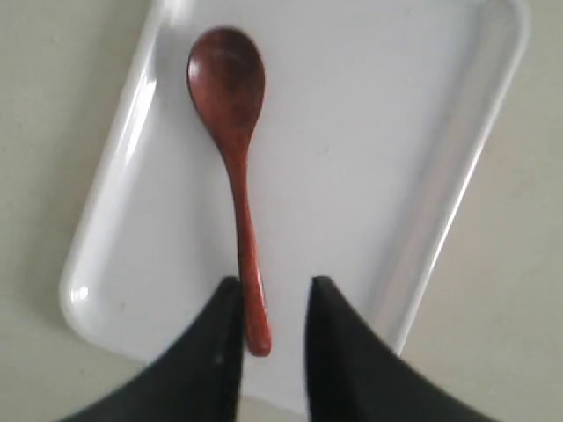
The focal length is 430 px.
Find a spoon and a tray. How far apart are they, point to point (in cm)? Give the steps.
Spoon: at (236, 158), depth ≈ 24.0 cm
Tray: at (369, 132), depth ≈ 25.2 cm
Difference across the image ≈ 7.8 cm
Depth difference = 25.2 - 24.0 = 1.2 cm
Straight-line distance = √(difference across the image² + depth difference²) = √(7.8² + 1.2²) = 7.9 cm
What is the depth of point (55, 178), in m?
0.246
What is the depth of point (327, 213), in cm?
25.5
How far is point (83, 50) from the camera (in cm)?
24.0
